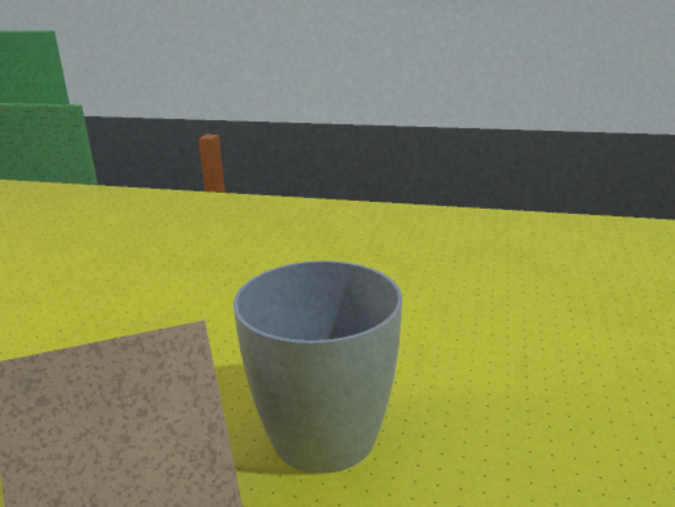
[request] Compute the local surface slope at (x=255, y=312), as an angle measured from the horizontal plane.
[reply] 87°
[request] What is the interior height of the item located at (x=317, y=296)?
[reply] 3.5 in
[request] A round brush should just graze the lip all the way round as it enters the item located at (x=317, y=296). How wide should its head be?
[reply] 3.4 in
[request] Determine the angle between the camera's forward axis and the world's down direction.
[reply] 65°
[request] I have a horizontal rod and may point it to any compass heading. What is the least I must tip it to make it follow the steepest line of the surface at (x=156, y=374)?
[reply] 51°
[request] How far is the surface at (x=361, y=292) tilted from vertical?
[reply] 3°
